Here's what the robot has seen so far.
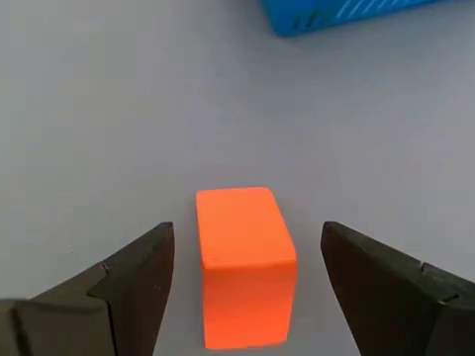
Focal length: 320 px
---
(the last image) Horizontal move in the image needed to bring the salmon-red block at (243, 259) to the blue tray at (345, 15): right.
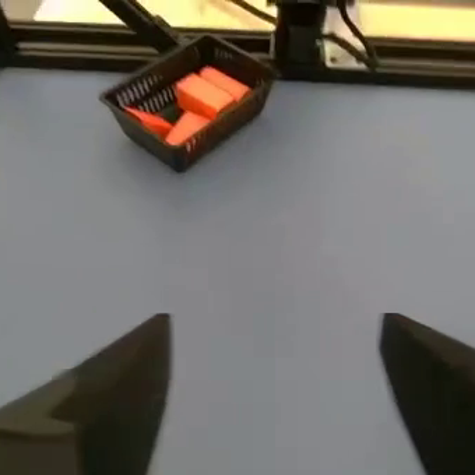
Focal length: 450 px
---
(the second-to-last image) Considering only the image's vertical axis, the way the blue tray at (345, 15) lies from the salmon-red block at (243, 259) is up.
